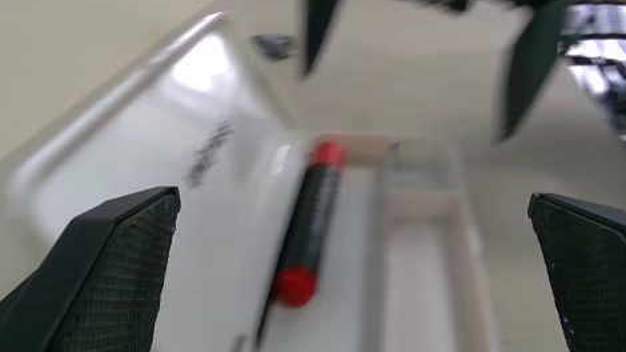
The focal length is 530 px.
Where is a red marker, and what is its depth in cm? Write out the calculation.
Position in the image: (303, 226)
Edges: (291, 219), (328, 227)
Apparent span = √((328 − 291)² + (227 − 219)²) = 38 px
Actual span ≈ 1.9 cm
Depth = focal length × actual span ÷ apparent span = 530 × 1.9 ÷ 38 = 26.5 cm
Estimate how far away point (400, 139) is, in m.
0.333
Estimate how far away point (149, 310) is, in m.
0.087
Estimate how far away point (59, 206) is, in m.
0.156
